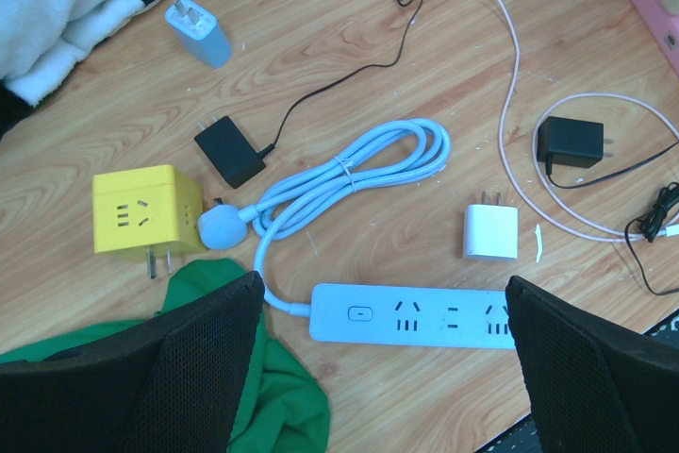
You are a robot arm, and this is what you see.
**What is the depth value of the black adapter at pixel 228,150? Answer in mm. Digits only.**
334

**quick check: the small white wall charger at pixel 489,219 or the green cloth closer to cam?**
green cloth

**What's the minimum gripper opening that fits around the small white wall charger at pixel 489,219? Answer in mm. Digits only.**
42

